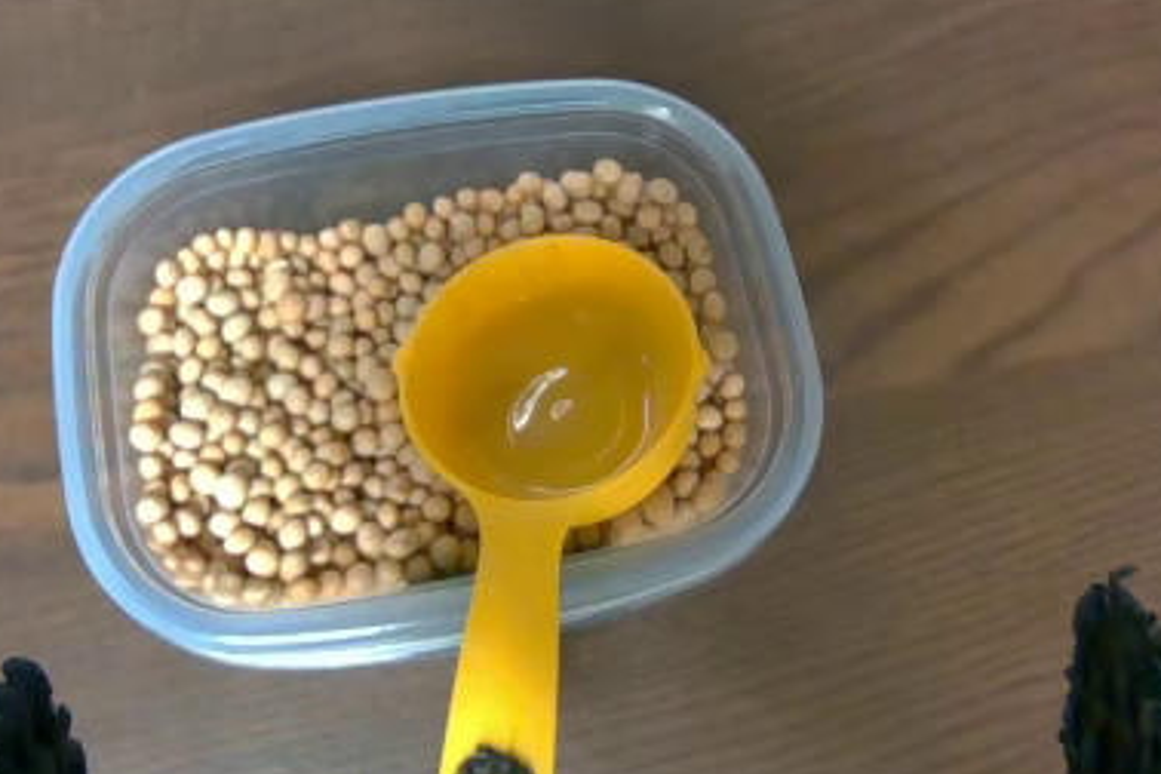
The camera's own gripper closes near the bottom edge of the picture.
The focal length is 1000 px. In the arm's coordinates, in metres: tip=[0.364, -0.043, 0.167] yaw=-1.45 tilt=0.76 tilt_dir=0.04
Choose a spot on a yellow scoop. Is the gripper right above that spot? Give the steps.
Yellow scoop: at (554, 360)
Where the gripper would land: (497, 732)
Gap right in the picture: about 0.013 m
Gap up in the picture: about 0.083 m
Picture right, in the arm's axes = (cos(yaw), sin(yaw)) = (cos(-1.45), sin(-1.45)) = (0.121, -0.993)
Picture up, in the arm's axes = (-sin(yaw), cos(yaw)) = (0.993, 0.121)
Move = gap right * picture right + gap up * picture up = 0.013 * (0.121, -0.993) + 0.083 * (0.993, 0.121) = (0.084, -0.003) m
New position = tip + move = (0.364, -0.043) + (0.084, -0.003) = (0.448, -0.046) m
Distance to move = sqrt(0.084^2 + (-0.003)^2) = 0.084 m
Lined up (within 0.02 m)? 0.084 >= 0.02, so no
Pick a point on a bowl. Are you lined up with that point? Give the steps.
Bowl: at (320, 167)
Where the gripper would land: (497, 732)
Gap right in the picture: about -0.042 m
Gap up in the picture: about 0.124 m
Picture right, in the arm's axes = (cos(yaw), sin(yaw)) = (cos(-1.45), sin(-1.45)) = (0.121, -0.993)
Picture up, in the arm's axes = (-sin(yaw), cos(yaw)) = (0.993, 0.121)
Move = gap right * picture right + gap up * picture up = -0.042 * (0.121, -0.993) + 0.124 * (0.993, 0.121) = (0.118, 0.057) m
New position = tip + move = (0.364, -0.043) + (0.118, 0.057) = (0.482, 0.014) m
Distance to move = sqrt(0.118^2 + 0.057^2) = 0.131 m
Lined up (within 0.02 m)? 0.131 >= 0.02, so no
